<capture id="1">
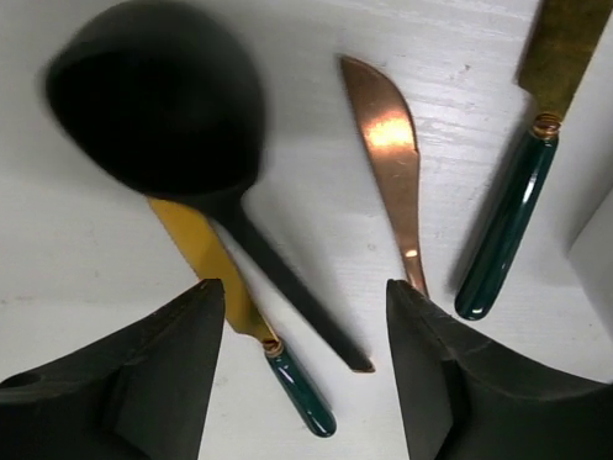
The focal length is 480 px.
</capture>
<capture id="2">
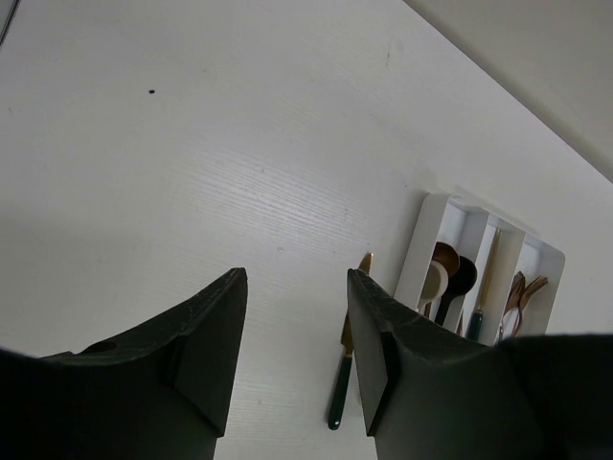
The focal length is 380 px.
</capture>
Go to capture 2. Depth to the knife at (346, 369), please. 16.2in
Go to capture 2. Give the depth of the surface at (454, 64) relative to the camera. 17.5in
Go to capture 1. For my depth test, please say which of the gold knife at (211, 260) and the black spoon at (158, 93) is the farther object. the gold knife
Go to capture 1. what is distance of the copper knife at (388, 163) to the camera 5.7in
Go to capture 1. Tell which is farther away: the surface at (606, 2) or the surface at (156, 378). the surface at (606, 2)
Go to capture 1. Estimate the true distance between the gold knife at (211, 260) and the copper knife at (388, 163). 2.8in
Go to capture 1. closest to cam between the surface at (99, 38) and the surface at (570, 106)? the surface at (99, 38)
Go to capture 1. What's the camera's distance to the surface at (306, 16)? 4.6in
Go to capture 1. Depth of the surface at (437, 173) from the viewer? 5.9in
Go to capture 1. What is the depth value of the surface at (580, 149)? 5.7in
